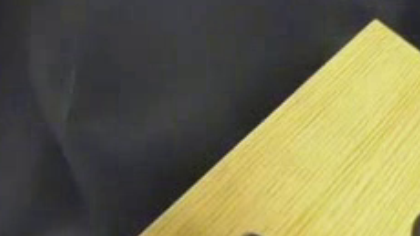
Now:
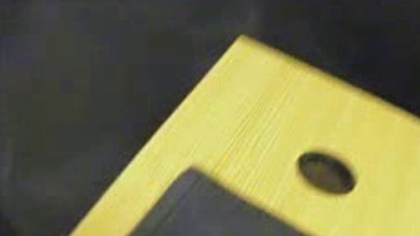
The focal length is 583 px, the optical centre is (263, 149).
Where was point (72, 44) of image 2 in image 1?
out of view
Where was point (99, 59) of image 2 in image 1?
out of view
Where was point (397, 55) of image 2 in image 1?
out of view
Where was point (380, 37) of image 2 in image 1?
out of view
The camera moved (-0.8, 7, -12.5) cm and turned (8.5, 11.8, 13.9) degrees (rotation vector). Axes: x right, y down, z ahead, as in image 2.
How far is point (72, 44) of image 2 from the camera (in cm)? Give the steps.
Same point in image 1: out of view, so can't triangulate
Depth ≈ 66.1 cm
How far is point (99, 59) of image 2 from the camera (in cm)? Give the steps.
Same point in image 1: out of view, so can't triangulate
Depth ≈ 68.1 cm
